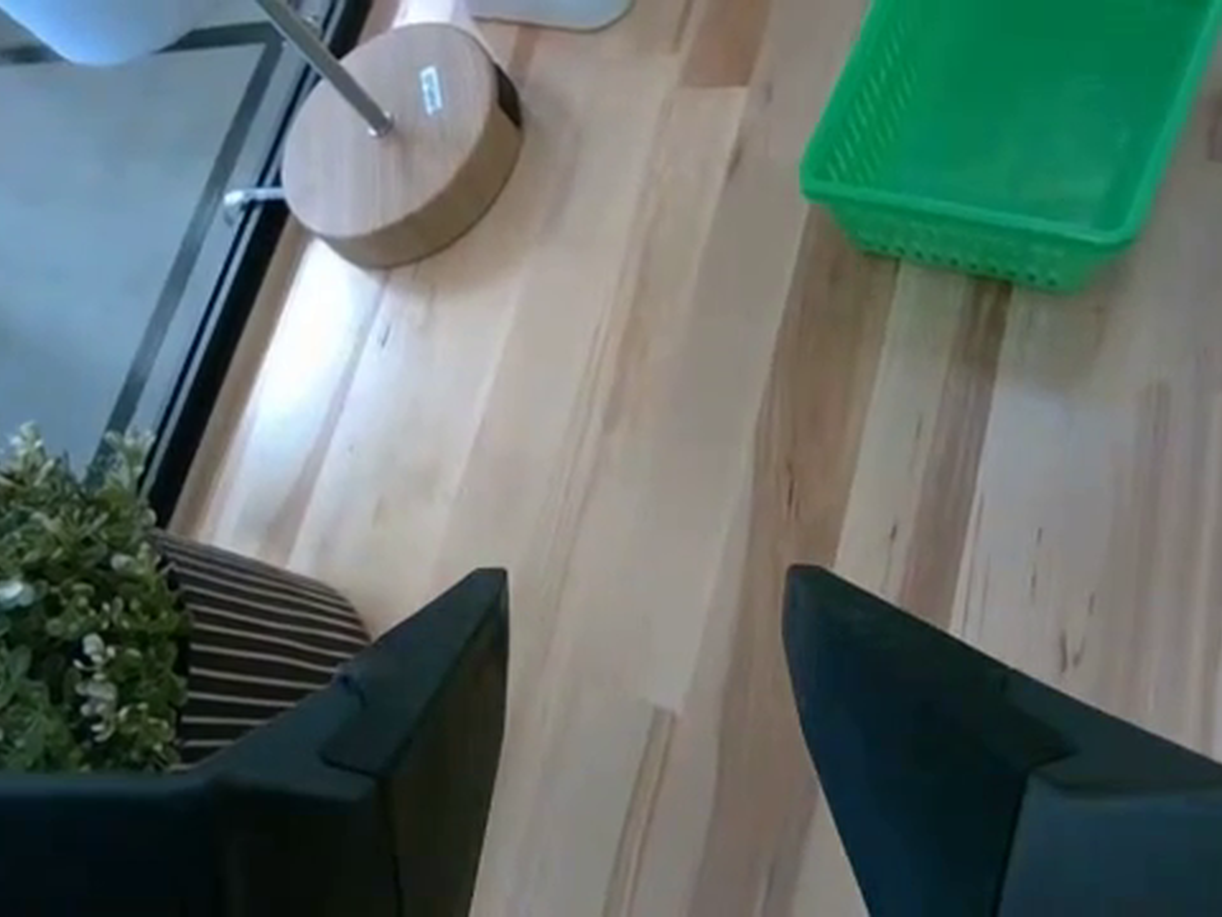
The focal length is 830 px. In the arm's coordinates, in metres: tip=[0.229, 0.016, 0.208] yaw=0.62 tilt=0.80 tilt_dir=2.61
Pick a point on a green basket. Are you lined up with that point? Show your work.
Green basket: pixel (991, 143)
Spot straight below the gripper: (851, 721)
Error right in the picture ~ 0.086 m
Error up in the picture ~ 0.232 m
Picture right, in the arm's axes = (cos(yaw), sin(yaw)) = (cos(0.62), sin(0.62)) = (0.814, 0.581)
Picture up, in the arm's axes = (-sin(yaw), cos(yaw)) = (-0.581, 0.814)
Move = error right * picture right + error up * picture up = 0.086 * (0.814, 0.581) + 0.232 * (-0.581, 0.814) = (-0.065, 0.239) m
Target = tip + move = (0.229, 0.016) + (-0.065, 0.239) = (0.164, 0.255) m
Length of the move = sqrt((-0.065)**2 + 0.239**2) = 0.248 m
Lined up (within 0.02 m)? 0.248 >= 0.02, so no
